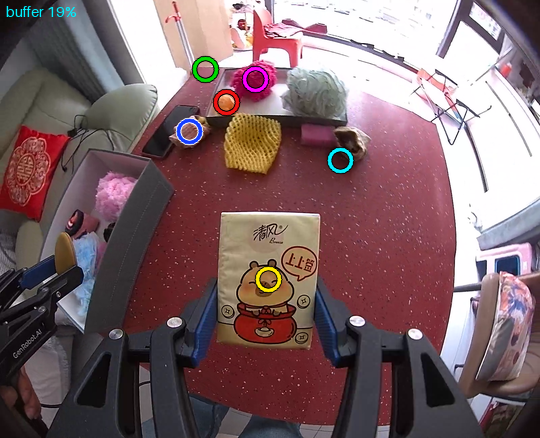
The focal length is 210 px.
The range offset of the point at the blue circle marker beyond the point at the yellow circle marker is 24 centimeters.
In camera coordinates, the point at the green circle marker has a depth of 48 centimeters.
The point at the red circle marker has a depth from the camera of 37 centimeters.
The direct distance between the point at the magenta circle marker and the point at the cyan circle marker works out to 25 centimeters.
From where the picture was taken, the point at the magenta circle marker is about 35 centimeters away.
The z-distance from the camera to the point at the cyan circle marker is 36 centimeters.
